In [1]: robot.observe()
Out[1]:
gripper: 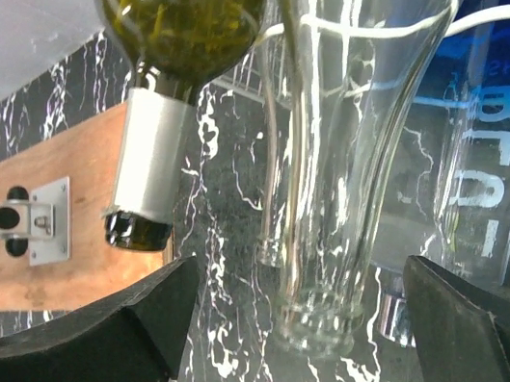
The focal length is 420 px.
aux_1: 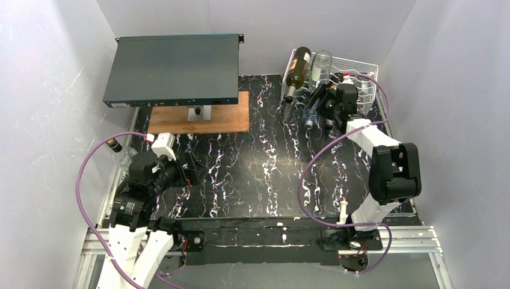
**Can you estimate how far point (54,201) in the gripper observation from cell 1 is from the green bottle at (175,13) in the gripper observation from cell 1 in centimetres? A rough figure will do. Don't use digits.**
forty-three centimetres

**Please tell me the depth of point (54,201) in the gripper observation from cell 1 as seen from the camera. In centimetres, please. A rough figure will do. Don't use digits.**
fifty-four centimetres

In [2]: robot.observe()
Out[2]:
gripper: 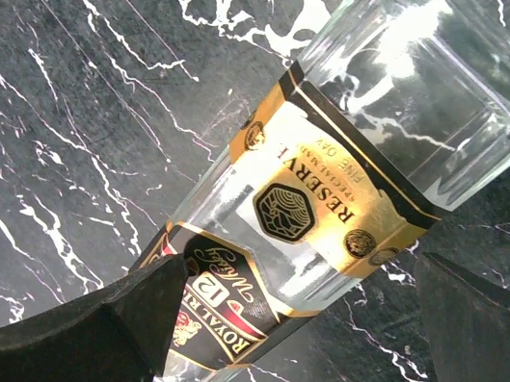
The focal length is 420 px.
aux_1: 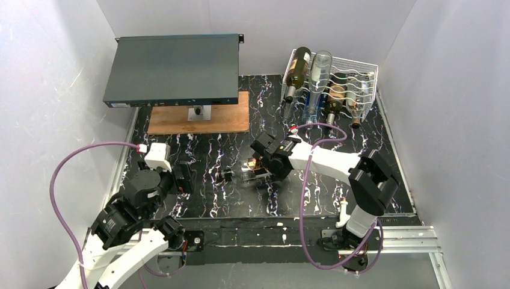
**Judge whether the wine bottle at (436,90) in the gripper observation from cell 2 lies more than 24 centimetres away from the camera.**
no

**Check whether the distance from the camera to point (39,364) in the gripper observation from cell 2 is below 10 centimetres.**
yes

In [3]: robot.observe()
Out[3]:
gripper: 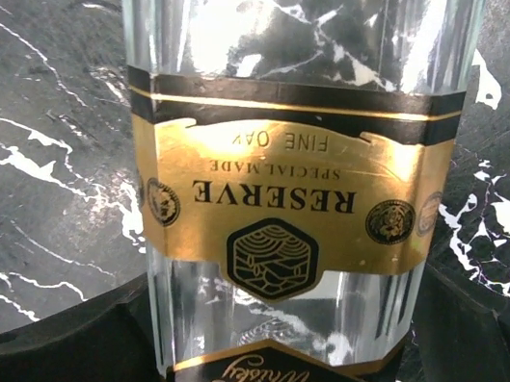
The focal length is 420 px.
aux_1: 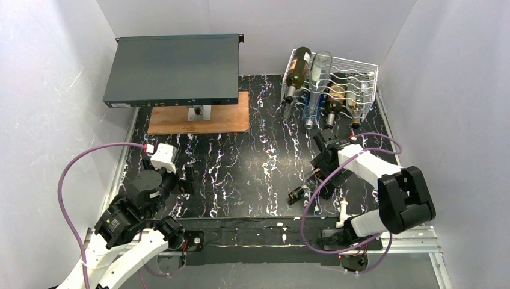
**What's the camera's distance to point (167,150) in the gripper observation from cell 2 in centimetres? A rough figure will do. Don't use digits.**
twenty-two centimetres

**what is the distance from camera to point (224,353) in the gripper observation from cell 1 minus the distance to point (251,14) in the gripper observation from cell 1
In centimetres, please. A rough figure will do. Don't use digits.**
seventeen centimetres

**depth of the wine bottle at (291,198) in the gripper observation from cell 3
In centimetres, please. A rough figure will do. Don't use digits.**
eight centimetres

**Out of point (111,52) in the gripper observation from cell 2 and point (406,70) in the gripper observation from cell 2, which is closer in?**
point (406,70) in the gripper observation from cell 2

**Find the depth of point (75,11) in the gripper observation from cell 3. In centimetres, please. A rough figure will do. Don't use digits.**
thirteen centimetres

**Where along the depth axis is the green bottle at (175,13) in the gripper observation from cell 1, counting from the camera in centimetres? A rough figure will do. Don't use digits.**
eighteen centimetres

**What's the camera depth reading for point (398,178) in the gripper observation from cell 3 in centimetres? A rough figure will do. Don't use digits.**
seven centimetres

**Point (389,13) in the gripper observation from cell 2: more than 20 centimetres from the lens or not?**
no

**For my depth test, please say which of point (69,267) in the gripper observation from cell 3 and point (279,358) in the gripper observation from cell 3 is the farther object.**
point (69,267) in the gripper observation from cell 3

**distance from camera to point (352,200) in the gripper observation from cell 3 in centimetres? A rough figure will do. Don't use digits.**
eight centimetres

